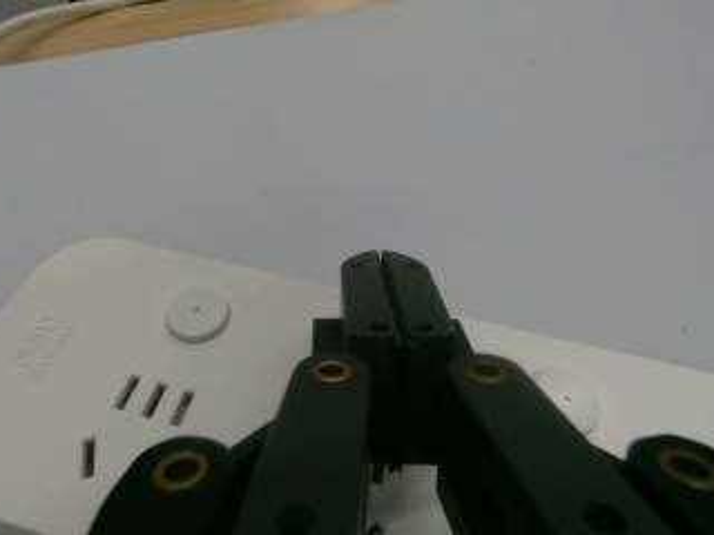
Input: At which pixel can you see a power strip, and how far away, in millimeters?
Output: x=81, y=377, 101 millimetres
Input: If I'm looking through this camera, how far away is the point at x=561, y=261? I need it in millimeters. Leave out the unit.
Output: 172
Input: What's the distance from my viewpoint to the point at x=251, y=293? I need it in millimeters. Leave out the unit.
Output: 117
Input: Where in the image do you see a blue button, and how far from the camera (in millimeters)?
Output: not in view
Input: i need the depth for the round button located at x=197, y=313
I need it in millimeters. Leave out the unit.
Output: 110
